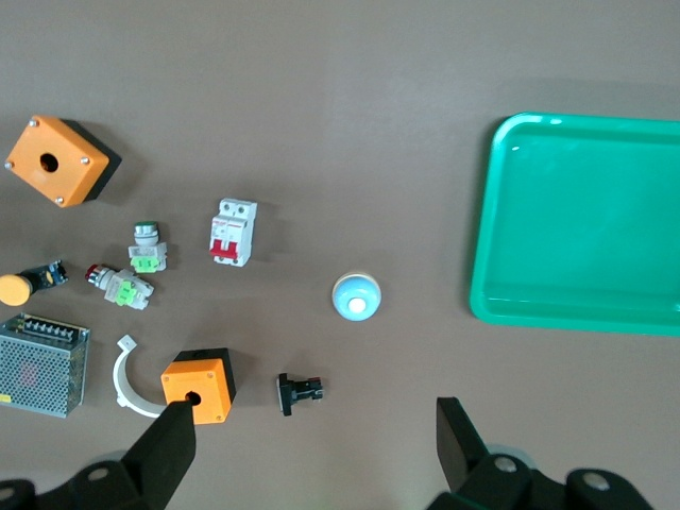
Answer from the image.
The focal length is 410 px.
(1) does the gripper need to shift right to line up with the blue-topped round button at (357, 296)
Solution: yes
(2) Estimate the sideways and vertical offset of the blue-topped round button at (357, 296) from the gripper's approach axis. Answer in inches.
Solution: Right by 1.3 in / down by 1.3 in.
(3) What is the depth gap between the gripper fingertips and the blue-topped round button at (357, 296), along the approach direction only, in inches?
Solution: About 14.1 in.
